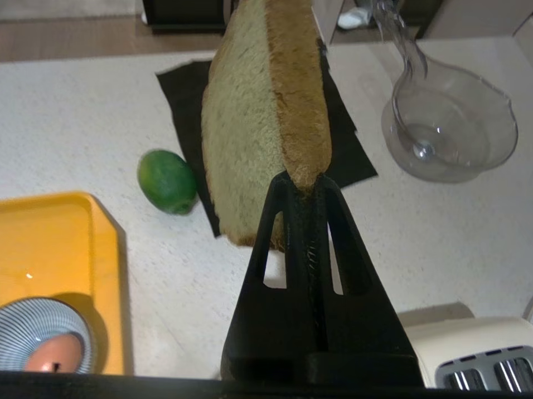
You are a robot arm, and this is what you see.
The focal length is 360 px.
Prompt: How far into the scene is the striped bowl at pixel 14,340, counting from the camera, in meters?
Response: About 0.355m

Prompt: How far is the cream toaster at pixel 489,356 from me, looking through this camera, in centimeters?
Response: About 27.5cm

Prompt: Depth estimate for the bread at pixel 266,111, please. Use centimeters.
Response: About 11.4cm

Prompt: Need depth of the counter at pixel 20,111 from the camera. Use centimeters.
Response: About 51.3cm

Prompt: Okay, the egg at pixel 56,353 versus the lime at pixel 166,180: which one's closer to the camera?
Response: The egg

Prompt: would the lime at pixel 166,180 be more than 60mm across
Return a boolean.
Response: True

